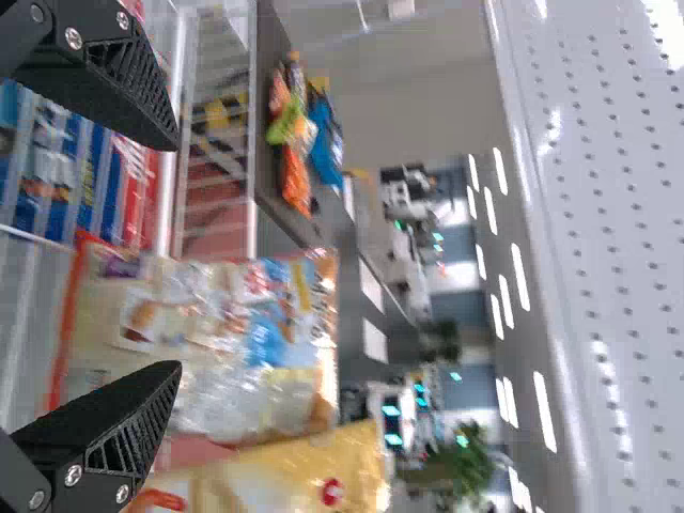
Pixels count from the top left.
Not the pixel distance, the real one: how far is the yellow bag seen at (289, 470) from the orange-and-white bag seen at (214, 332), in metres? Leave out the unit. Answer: 0.103
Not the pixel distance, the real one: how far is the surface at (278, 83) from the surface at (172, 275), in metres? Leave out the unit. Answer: 1.131
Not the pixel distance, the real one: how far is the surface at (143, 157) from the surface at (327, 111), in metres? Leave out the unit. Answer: 1.393
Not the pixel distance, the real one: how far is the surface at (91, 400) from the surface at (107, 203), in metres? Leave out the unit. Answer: 0.322
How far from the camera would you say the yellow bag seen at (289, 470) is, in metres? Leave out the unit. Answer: 0.273
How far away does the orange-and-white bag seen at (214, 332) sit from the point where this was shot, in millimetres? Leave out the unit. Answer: 285
